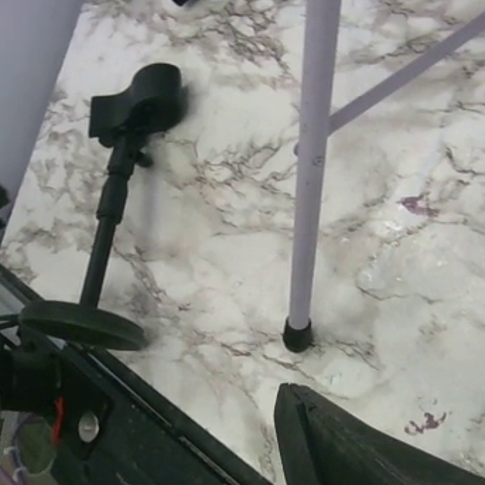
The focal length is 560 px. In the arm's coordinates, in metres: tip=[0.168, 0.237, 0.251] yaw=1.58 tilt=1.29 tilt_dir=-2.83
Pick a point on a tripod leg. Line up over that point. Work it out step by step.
Tripod leg: at (314, 168)
Going straight down, the gripper lands at: (460, 441)
Gap right in the picture: about -0.004 m
Gap up in the picture: about 0.122 m
Picture right, in the arm's axes = (cos(yaw), sin(yaw)) = (cos(1.58), sin(1.58)) = (-0.009, 1.000)
Picture up, in the arm's axes = (-sin(yaw), cos(yaw)) = (-1.000, -0.009)
Move = gap right * picture right + gap up * picture up = -0.004 * (-0.009, 1.000) + 0.122 * (-1.000, -0.009) = (-0.122, -0.005) m
New position = tip + move = (0.168, 0.237) + (-0.122, -0.005) = (0.046, 0.232) m
Distance to move = sqrt((-0.122)^2 + (-0.005)^2) = 0.122 m
Lined up before the move (within 0.02 m)? 0.122 >= 0.02, so no
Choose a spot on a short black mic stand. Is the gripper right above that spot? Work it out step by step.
Short black mic stand: at (109, 224)
Going straight down, the gripper lands at: (460, 441)
Gap right in the picture: about -0.246 m
Gap up in the picture: about 0.208 m
Picture right, in the arm's axes = (cos(yaw), sin(yaw)) = (cos(1.58), sin(1.58)) = (-0.009, 1.000)
Picture up, in the arm's axes = (-sin(yaw), cos(yaw)) = (-1.000, -0.009)
Move = gap right * picture right + gap up * picture up = -0.246 * (-0.009, 1.000) + 0.208 * (-1.000, -0.009) = (-0.206, -0.248) m
New position = tip + move = (0.168, 0.237) + (-0.206, -0.248) = (-0.038, -0.011) m
Distance to move = sqrt((-0.206)^2 + (-0.248)^2) = 0.322 m
Lined up (within 0.02 m)? 0.322 >= 0.02, so no
